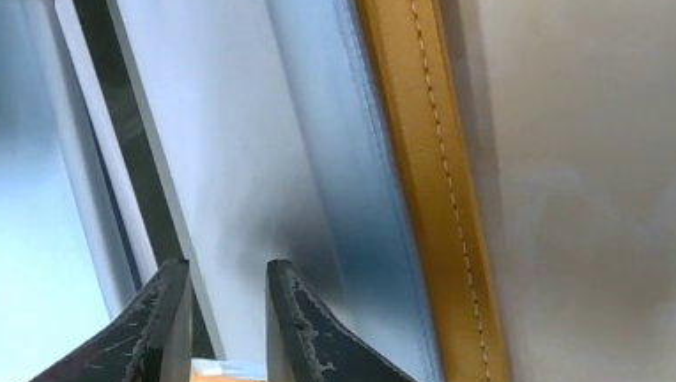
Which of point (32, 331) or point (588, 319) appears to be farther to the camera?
point (32, 331)

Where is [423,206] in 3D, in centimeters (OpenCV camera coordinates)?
(1.4, 0.3, 13.5)

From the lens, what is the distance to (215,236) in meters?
0.156

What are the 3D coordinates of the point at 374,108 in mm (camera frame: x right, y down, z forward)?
(6, -14, 131)

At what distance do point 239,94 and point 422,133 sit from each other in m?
0.035

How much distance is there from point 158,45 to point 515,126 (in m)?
0.069

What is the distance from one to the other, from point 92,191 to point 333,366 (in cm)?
9.1

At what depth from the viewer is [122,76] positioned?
0.153 m

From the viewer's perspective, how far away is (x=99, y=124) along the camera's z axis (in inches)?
6.30

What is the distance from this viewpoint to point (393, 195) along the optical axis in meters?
0.134

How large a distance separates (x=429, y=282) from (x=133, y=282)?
70 millimetres

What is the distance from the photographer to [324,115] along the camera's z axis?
13.6cm

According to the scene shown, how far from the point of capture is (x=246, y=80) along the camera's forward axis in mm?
141

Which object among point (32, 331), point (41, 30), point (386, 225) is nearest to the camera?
point (386, 225)

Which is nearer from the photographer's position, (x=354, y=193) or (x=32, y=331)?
(x=354, y=193)

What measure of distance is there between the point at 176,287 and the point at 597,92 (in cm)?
7.1

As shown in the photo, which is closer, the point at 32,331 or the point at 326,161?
the point at 326,161

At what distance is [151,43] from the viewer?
148mm

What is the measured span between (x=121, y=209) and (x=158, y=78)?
0.109 feet

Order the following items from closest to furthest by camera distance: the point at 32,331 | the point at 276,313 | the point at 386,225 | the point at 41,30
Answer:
the point at 276,313
the point at 386,225
the point at 41,30
the point at 32,331

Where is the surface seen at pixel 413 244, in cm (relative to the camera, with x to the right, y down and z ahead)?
(1.3, 0.9, 13.6)

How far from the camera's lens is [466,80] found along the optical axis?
128 mm

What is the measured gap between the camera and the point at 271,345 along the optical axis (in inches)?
5.26
